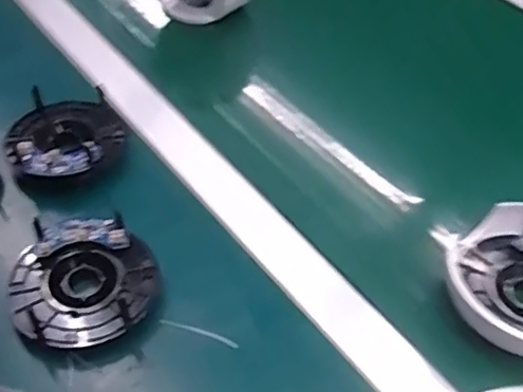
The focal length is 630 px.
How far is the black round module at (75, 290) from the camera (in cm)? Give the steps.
Edges: (7, 285), (161, 285)
Physical size ≈ 10.7 cm
Size in pixels = 161 − 7 = 154 px
Distance from the camera = focal length × physical size ÷ size in pixels = 630 × 10.7 ÷ 154 = 43.8 cm
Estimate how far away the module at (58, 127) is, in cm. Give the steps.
Edges: (4, 136), (127, 136)
Physical size ≈ 10.4 cm
Size in pixels = 127 − 4 = 123 px
Distance from the camera = focal length × physical size ÷ size in pixels = 630 × 10.4 ÷ 123 = 53.3 cm
